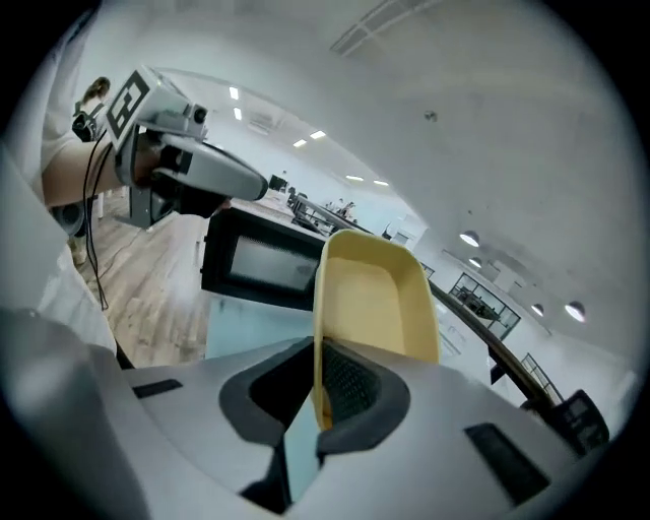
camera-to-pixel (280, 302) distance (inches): 18
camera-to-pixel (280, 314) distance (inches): 17
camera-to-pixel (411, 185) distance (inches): 118
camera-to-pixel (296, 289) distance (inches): 17
